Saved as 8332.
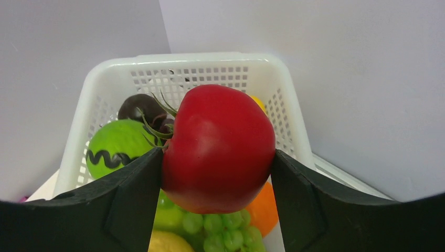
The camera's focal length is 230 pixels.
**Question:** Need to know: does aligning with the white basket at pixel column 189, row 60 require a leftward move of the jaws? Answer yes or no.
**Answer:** yes

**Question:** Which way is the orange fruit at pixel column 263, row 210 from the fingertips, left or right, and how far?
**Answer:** right 49 mm

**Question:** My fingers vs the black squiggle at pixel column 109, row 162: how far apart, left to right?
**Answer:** left 107 mm

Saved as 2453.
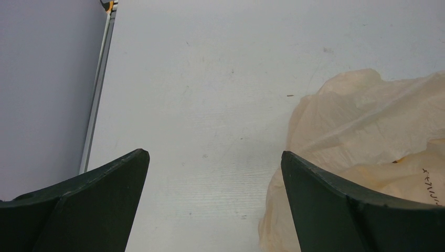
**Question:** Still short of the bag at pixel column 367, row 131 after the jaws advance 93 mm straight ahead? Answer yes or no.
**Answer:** no

